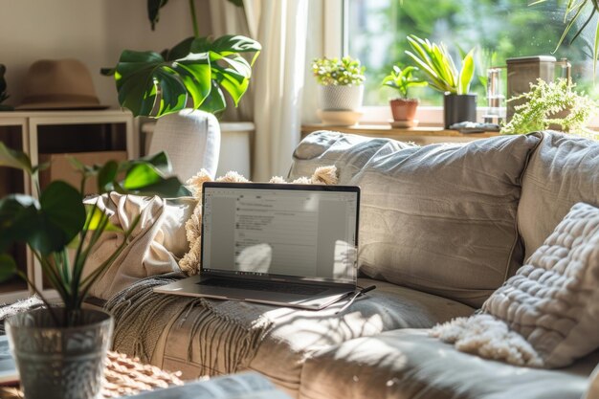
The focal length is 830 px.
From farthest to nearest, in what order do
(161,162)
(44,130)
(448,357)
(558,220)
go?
(44,130) > (558,220) > (448,357) > (161,162)

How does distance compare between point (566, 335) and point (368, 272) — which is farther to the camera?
point (368, 272)

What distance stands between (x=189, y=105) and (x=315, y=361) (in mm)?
2588

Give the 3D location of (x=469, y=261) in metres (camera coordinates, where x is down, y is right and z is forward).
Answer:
(0.15, 0.42, 2.08)

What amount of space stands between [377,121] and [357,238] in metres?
1.56

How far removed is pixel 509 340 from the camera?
1600 millimetres

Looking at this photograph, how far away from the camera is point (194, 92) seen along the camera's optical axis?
9.62 feet

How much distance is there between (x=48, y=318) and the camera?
121cm

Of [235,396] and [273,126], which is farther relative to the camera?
[273,126]

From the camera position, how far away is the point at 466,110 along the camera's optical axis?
9.79ft

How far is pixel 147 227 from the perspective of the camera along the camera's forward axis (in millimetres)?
2373

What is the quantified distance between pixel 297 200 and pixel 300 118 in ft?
5.00

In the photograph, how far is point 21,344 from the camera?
117cm

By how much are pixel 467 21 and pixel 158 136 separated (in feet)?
4.21

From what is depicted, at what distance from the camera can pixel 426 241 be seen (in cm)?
216

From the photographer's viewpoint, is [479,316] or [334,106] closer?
[479,316]

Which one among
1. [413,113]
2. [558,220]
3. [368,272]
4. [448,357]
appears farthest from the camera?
[413,113]

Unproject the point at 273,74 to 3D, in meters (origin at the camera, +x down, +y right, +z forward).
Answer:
(-0.54, -0.11, 3.61)

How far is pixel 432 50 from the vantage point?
9.84ft

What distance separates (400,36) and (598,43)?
1273mm

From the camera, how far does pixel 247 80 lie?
3.23 meters

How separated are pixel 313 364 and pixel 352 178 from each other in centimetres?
83

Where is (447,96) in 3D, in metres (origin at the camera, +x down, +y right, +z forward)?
(-0.37, 0.53, 3.01)
